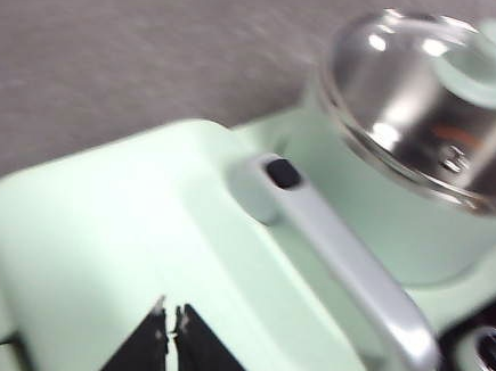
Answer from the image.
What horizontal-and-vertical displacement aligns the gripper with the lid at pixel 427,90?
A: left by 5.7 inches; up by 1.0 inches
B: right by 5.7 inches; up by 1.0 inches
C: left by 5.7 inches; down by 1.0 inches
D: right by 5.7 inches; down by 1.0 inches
B
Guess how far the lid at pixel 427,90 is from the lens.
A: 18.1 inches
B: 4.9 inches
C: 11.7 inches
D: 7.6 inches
C
